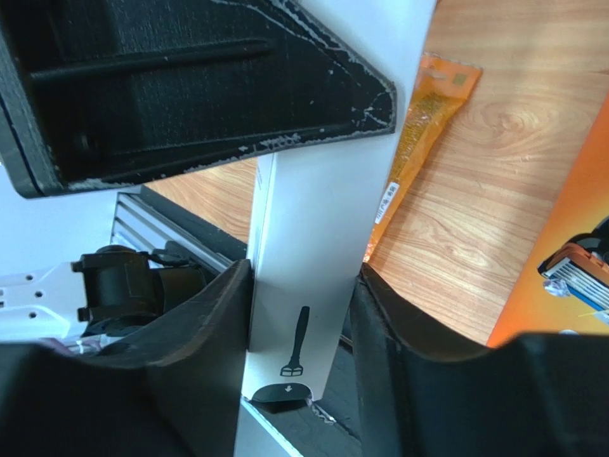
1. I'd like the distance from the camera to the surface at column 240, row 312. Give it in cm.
12.5 cm or so.
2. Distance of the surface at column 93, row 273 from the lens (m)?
0.391 m from the camera.
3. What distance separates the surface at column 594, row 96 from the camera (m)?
Somewhere near 0.233 m.
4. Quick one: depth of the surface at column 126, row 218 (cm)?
The camera is 68.6 cm from the surface at column 126, row 218.
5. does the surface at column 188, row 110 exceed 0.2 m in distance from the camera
no
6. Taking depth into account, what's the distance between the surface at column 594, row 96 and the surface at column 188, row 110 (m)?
About 0.243 m, straight-line.
